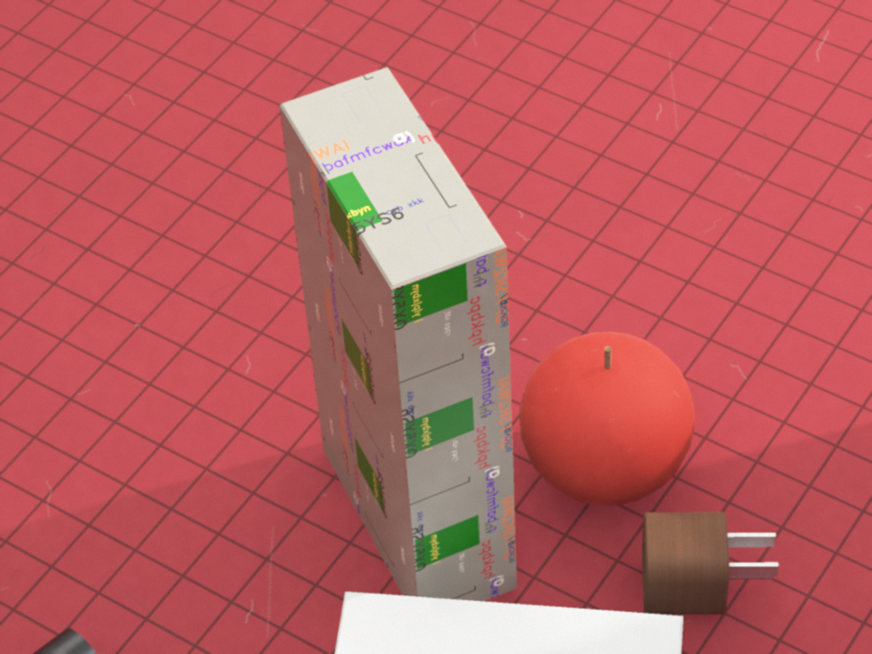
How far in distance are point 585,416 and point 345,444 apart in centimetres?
8.8

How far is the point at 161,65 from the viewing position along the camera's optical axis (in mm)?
1043

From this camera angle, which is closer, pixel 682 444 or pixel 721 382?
pixel 682 444

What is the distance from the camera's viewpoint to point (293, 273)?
37.74 inches

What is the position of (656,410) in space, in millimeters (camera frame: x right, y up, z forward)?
(78, -29, 839)

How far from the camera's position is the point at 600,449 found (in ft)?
2.741

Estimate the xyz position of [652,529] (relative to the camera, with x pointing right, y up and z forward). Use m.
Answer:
(0.076, -0.071, 0.829)

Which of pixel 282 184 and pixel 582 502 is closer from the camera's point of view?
pixel 582 502

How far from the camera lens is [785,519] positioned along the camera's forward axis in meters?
0.869

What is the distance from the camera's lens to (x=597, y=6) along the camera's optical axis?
1056mm

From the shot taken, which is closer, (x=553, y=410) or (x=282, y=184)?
(x=553, y=410)

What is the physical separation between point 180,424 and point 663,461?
191 mm

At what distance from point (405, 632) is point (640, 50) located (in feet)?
1.106

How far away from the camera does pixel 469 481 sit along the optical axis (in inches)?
31.24

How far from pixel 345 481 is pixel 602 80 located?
0.800 feet

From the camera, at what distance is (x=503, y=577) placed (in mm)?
844

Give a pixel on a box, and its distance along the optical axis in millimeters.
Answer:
(405, 337), 725 millimeters

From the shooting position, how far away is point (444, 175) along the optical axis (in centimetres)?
73.5
